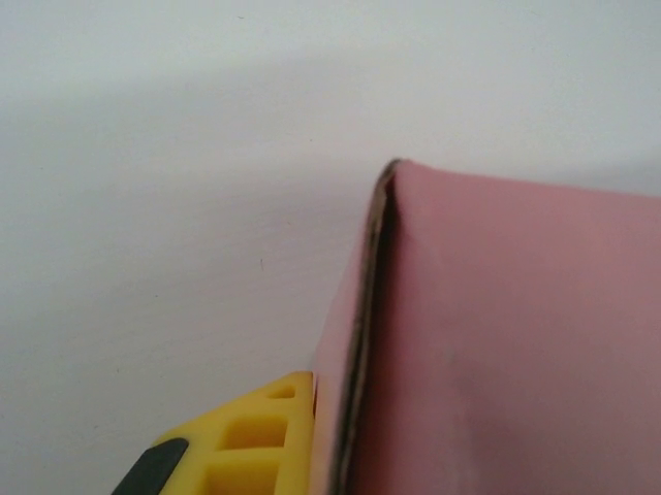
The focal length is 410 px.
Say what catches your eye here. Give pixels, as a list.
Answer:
- raised pink wall (496, 330)

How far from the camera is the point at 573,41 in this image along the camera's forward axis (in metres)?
0.20

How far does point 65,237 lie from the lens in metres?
0.14

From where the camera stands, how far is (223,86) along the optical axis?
0.17 m

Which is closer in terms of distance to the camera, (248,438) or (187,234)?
(248,438)

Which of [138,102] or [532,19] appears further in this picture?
[532,19]

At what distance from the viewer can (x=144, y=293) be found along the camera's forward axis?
0.429ft

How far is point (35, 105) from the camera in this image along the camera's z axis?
0.15 metres

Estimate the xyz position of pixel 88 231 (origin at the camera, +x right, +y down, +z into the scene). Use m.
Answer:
(-0.081, -0.005, 0.137)

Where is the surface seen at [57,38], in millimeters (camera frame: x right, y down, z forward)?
(-112, -87, 167)

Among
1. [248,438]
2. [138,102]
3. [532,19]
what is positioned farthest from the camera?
[532,19]

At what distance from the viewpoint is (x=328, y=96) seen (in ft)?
0.56

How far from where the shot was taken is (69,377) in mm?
119

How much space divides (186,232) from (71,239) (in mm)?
38

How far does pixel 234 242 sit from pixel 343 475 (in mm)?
98

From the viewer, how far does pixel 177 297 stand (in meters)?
0.13

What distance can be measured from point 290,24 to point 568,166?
0.452 ft

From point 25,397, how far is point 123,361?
1.08 inches
